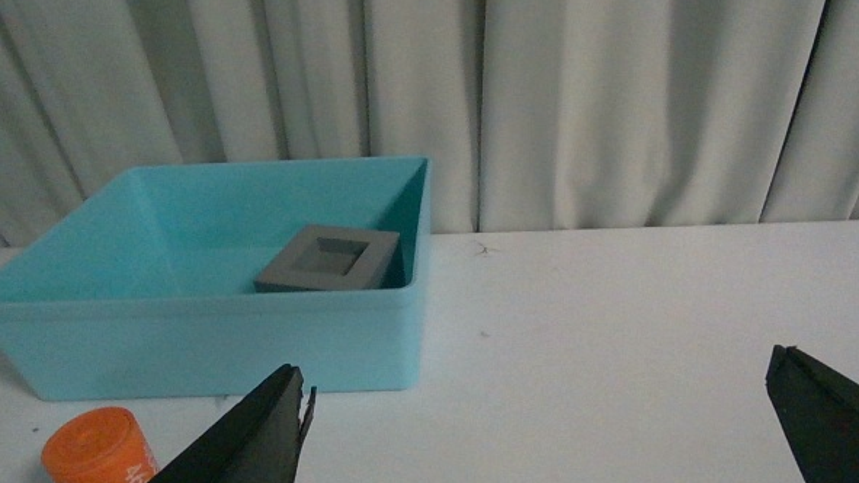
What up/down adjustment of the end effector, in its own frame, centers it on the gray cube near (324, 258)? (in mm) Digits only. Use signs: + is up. -189
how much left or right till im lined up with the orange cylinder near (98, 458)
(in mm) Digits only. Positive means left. +205
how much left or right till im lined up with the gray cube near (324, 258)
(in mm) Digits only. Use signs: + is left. +128
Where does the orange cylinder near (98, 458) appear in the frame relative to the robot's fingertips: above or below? Below
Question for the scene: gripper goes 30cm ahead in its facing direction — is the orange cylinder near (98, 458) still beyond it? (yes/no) No
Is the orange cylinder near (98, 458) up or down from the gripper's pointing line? down
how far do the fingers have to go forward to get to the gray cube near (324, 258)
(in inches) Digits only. 13.4
